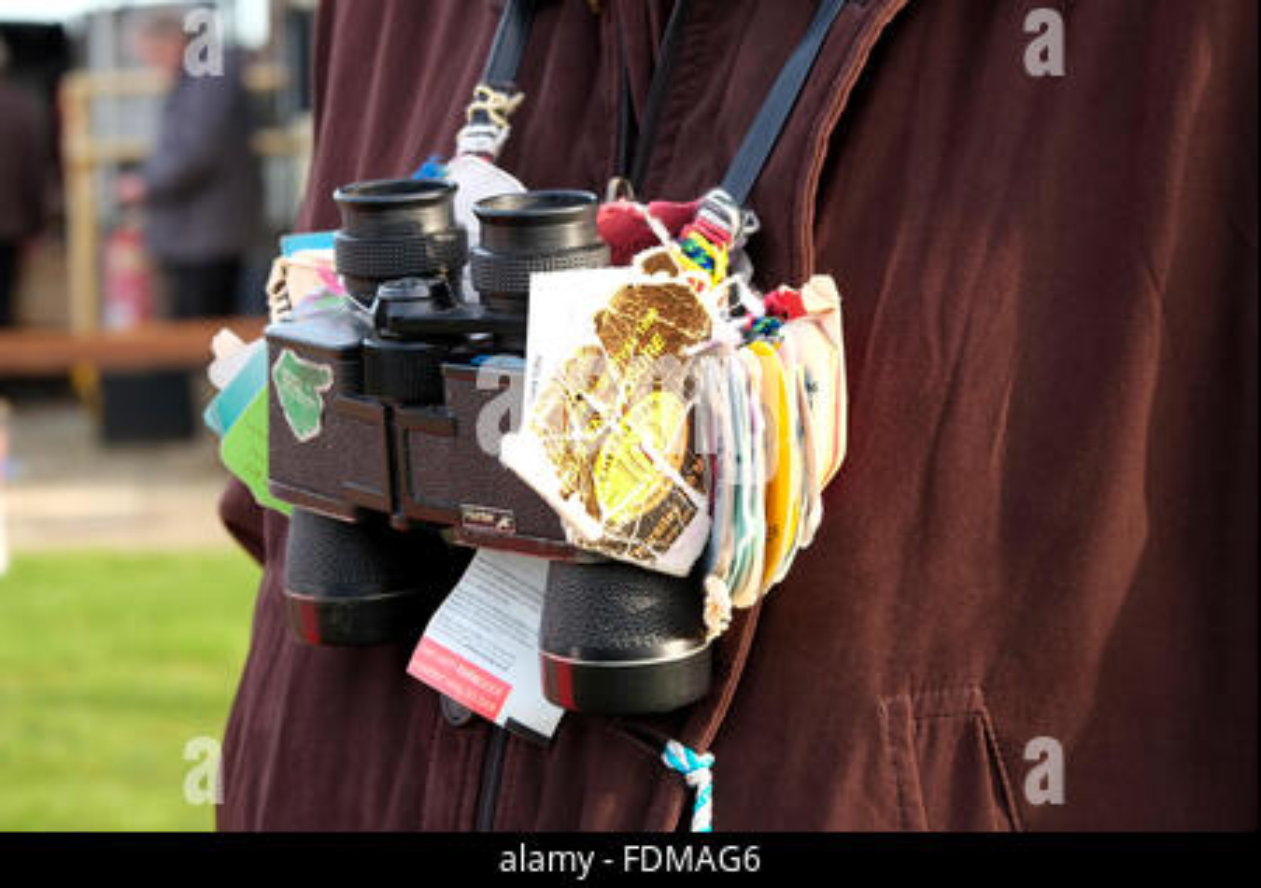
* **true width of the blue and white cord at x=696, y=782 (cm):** 1.0
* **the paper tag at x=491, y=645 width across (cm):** 4.8
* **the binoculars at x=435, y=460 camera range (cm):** 102.3
